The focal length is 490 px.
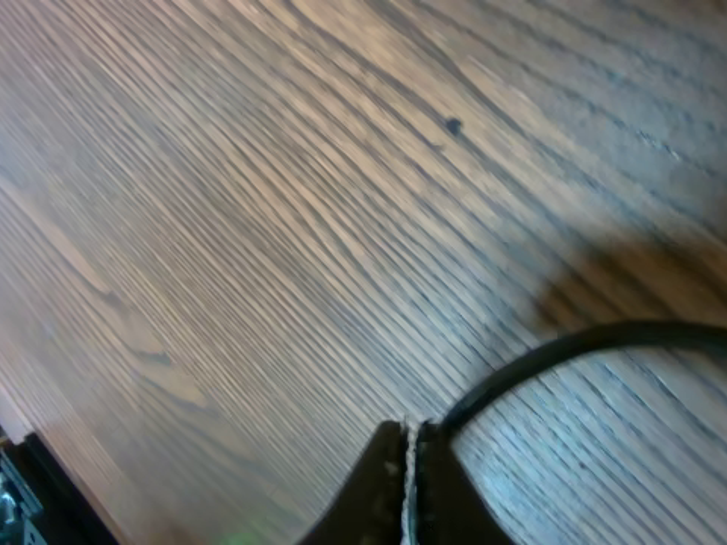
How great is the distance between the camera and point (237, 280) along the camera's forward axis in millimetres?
168

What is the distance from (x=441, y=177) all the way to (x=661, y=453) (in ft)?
0.245

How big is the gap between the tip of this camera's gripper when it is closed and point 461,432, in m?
0.038

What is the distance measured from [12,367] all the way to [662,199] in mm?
411

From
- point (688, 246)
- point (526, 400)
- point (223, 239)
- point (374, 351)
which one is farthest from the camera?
point (223, 239)

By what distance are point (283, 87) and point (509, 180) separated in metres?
0.066

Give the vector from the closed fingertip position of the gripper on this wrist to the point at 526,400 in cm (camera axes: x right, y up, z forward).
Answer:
(2.9, 0.4, 1.7)

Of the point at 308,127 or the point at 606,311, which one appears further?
the point at 308,127

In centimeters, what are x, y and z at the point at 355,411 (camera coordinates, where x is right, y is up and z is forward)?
(-0.2, -4.2, 15.1)

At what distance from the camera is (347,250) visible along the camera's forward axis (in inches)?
5.25

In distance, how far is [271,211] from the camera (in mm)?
147

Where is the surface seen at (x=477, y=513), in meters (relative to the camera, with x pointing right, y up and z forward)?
(0.014, -0.030, 0.059)

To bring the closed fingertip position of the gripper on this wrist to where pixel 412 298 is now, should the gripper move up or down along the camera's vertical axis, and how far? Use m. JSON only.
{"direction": "up", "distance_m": 0.027}

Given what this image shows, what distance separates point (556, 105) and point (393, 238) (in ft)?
0.163

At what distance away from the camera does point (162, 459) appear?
253 millimetres

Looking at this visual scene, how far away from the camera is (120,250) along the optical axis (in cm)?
21.4

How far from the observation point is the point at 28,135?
0.236 metres

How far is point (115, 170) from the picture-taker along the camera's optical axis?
0.197 metres

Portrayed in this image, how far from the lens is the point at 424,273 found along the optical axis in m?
0.120

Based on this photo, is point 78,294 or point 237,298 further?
point 78,294

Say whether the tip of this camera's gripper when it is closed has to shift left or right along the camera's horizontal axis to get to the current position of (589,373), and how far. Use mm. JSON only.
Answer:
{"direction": "right", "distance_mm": 39}

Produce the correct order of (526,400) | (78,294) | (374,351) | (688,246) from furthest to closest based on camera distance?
(78,294), (374,351), (526,400), (688,246)

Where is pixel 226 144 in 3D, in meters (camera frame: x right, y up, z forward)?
(-0.041, 0.038, 0.152)

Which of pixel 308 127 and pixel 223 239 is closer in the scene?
pixel 308 127

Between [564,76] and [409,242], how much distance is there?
51 millimetres

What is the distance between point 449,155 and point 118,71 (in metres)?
0.130

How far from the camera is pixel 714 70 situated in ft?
0.237
